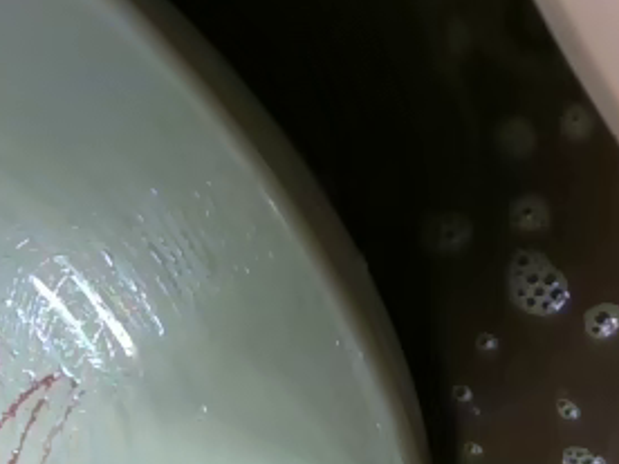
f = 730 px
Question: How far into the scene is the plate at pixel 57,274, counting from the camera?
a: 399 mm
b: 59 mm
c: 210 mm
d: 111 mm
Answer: d

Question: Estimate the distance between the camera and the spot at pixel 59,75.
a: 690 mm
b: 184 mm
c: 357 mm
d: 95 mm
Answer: d

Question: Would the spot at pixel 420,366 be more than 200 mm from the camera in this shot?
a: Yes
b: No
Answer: b

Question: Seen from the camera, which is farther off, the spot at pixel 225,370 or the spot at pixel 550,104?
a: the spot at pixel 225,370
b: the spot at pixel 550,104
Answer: a

